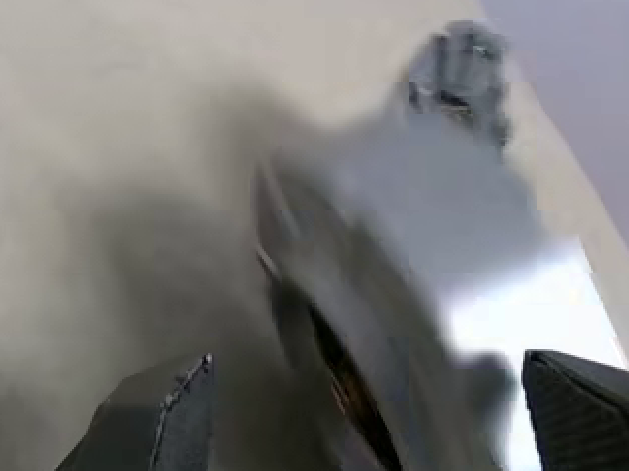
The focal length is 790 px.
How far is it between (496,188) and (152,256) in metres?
0.087

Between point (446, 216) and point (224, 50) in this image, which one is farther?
point (224, 50)

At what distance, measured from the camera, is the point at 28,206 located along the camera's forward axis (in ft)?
0.543

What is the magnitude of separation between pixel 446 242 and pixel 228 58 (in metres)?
0.175

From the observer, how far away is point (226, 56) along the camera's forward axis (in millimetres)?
277

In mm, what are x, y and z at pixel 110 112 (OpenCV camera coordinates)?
(-54, -32, 209)

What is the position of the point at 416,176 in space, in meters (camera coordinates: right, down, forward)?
(0.017, -0.010, 0.132)

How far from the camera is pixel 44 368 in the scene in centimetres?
14.2

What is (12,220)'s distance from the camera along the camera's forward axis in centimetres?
15.9

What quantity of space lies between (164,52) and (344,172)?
0.134 m

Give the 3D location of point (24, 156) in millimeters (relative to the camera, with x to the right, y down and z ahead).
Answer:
(-64, -17, 174)

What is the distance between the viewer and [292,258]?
14.9 centimetres

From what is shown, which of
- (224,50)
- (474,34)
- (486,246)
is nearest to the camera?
(486,246)

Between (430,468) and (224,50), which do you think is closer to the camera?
(430,468)

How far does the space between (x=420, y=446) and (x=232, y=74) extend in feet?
0.583

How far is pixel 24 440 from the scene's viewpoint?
130mm

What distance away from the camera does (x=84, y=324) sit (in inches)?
6.17

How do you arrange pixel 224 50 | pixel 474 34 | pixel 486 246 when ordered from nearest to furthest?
pixel 486 246, pixel 474 34, pixel 224 50

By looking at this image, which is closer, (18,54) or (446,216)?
(446,216)

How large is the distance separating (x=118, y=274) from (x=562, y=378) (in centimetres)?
10.9

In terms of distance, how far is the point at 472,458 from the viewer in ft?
0.376

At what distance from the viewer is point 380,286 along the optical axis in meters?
0.124
